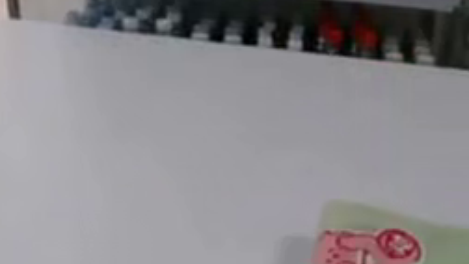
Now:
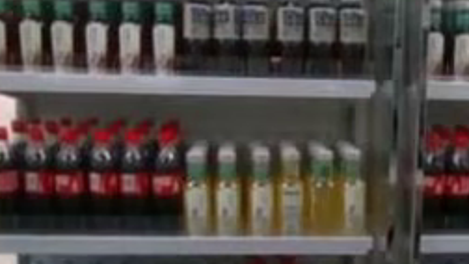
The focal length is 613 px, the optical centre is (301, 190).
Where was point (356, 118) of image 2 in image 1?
out of view
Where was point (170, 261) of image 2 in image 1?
[239, 0]
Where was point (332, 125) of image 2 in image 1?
out of view
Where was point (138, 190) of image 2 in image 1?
out of view
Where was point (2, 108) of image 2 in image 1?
out of view
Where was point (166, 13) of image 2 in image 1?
out of view
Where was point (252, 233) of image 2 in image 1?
out of view
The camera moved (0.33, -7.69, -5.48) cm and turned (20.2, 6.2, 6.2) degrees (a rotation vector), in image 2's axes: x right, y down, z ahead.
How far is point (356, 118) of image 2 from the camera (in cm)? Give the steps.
Same point in image 1: out of view, so can't triangulate
Estimated depth: about 164.1 cm
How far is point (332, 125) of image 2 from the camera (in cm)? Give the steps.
Same point in image 1: out of view, so can't triangulate
Estimated depth: about 168.0 cm
